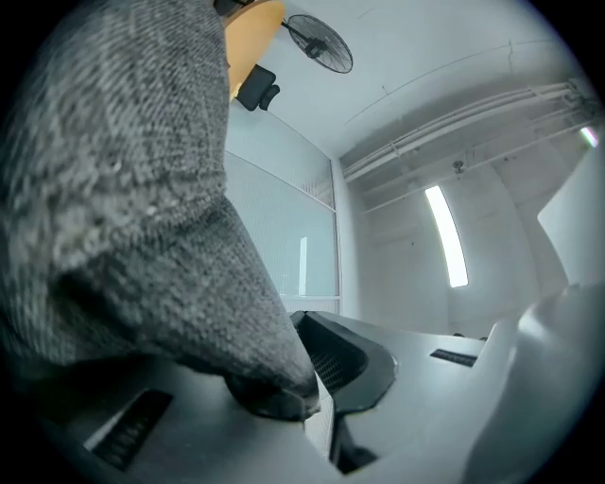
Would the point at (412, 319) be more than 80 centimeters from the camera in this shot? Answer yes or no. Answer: yes
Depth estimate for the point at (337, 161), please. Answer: 233 centimeters
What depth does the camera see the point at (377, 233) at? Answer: 244 centimeters
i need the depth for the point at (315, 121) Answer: 167 centimeters
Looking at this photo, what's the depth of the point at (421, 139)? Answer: 135 centimeters
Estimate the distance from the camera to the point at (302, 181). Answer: 154 centimeters
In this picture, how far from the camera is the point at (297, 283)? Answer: 119 centimeters
